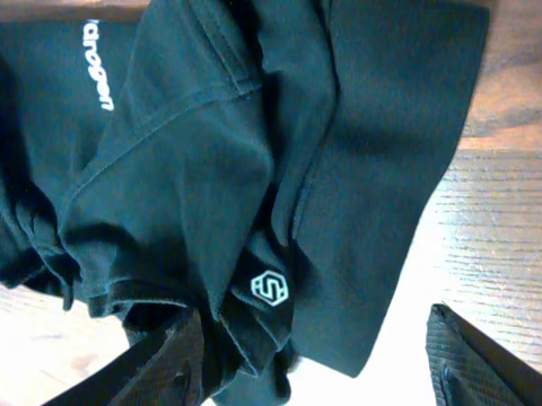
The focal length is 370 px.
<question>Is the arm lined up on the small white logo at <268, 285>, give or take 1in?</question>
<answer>no</answer>
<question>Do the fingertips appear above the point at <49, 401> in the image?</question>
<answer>Yes.</answer>
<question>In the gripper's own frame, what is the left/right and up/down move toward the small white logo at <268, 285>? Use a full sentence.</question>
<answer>Aligning the claw with the small white logo at <268, 285> in the gripper frame takes 0.8in left and 1.6in down.</answer>
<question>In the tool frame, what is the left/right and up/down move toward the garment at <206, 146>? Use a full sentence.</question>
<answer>In the plane normal to the approach direction, the tool must move to align with the garment at <206, 146> by 2.1in left and 0.8in up.</answer>
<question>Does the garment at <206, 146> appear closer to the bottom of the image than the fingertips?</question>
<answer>No.</answer>
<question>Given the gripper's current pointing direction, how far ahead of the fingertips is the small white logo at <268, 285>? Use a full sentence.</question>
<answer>In the pointing direction, the distance still to close between the jaws and the small white logo at <268, 285> is 2.9in.</answer>
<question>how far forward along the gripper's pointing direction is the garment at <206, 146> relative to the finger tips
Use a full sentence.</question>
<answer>Looking down the gripper's axis, the fingertips are behind the garment at <206, 146> by 4.2in.</answer>
